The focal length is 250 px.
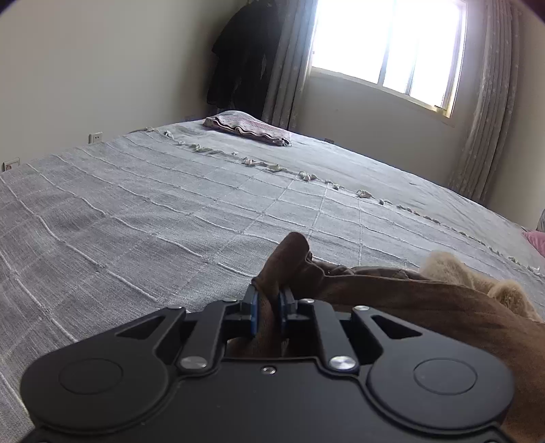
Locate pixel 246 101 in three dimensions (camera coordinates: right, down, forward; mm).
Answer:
(-154, -1024, 1807)

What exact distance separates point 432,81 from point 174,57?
210.2 cm

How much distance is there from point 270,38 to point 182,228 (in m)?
1.977

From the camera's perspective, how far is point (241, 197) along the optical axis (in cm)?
39.5

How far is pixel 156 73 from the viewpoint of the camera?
1263 millimetres

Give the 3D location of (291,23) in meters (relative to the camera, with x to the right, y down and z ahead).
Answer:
(0.199, -1.655, 1.505)

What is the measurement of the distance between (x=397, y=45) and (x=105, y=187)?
2.419 m

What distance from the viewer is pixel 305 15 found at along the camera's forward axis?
145.7cm

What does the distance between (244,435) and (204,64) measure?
2.110 meters

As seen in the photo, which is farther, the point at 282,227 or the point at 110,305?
the point at 282,227

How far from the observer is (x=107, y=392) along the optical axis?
1.68 inches

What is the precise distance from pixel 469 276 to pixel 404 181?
71.9 cm

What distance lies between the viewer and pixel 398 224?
0.437 metres

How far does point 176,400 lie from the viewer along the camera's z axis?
4.6 centimetres

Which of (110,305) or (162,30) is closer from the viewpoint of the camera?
(110,305)

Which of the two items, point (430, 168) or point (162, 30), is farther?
point (430, 168)

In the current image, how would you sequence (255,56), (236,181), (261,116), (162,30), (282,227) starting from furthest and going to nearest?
(261,116) > (255,56) > (162,30) > (236,181) > (282,227)

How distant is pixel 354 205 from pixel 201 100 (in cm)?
179.2

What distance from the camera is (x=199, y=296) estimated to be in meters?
0.199

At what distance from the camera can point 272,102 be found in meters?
1.860

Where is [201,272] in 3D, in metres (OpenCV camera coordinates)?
(-0.060, 0.038, 0.227)

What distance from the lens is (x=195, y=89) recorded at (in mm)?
1661

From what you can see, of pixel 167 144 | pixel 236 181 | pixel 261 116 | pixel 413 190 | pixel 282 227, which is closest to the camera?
pixel 282 227
